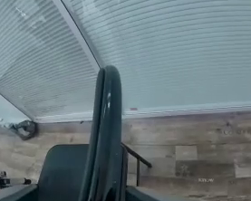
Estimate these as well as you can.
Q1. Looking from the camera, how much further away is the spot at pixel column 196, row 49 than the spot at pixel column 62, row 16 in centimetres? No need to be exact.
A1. 10

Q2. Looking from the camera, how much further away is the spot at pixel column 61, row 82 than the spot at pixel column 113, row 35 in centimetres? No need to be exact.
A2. 25

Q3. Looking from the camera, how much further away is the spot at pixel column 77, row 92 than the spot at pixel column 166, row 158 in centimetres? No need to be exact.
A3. 14

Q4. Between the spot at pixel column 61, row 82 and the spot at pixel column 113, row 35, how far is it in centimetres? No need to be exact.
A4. 50

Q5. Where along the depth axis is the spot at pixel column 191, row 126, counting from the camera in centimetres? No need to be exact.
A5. 93

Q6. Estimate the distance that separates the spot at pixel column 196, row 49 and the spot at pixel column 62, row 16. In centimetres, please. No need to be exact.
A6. 64

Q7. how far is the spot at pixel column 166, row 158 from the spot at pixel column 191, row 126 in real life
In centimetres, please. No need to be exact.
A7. 28

